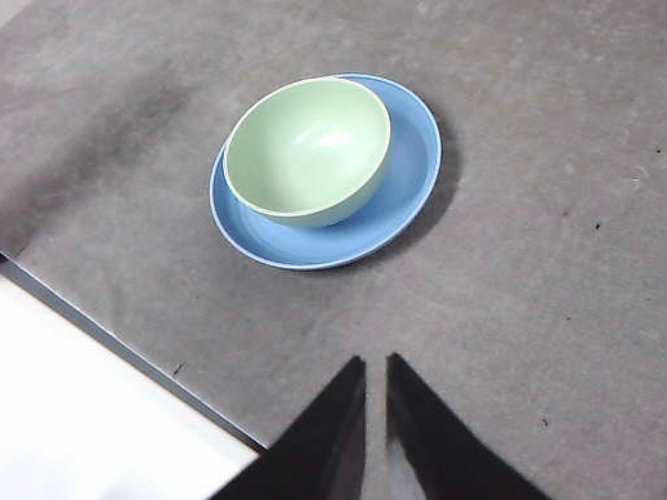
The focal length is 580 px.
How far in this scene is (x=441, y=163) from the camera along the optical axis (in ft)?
1.566

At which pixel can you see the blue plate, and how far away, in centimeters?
(403, 179), 47.4 centimeters

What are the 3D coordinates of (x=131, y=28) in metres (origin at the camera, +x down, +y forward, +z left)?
(-0.257, 0.689, 0.233)

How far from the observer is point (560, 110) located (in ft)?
1.543

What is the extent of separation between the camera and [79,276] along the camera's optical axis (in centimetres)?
52.2

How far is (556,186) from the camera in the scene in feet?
1.433

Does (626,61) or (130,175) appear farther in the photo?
(130,175)

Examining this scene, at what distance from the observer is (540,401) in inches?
14.37

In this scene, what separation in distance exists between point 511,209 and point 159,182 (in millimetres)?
323

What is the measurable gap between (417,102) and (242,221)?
179mm

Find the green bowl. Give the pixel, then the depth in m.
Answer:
(308, 150), 0.505 m

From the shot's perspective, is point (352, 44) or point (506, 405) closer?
point (506, 405)

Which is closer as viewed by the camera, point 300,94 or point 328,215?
point 328,215

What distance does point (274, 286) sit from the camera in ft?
1.518

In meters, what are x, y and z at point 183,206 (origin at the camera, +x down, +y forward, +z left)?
(-0.039, 0.531, 0.134)

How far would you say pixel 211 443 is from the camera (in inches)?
16.30

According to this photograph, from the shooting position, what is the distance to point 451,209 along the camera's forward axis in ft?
1.485

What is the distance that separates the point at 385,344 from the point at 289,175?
6.83 inches

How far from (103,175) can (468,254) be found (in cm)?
36.3
